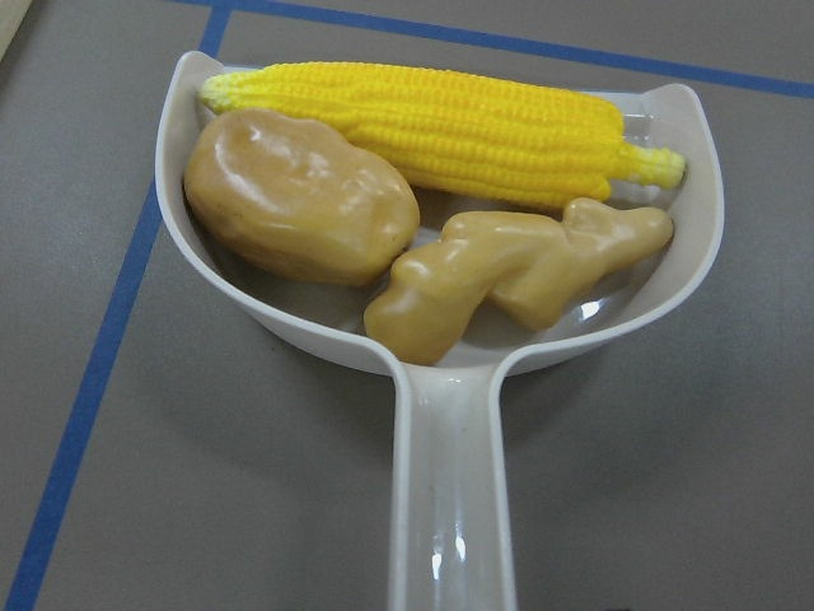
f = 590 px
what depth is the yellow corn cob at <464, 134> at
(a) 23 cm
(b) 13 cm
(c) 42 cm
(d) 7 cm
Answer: (a) 23 cm
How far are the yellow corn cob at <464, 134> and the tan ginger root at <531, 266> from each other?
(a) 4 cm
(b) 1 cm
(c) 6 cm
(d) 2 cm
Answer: (c) 6 cm
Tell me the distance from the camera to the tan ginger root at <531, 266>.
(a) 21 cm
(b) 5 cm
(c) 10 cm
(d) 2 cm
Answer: (a) 21 cm
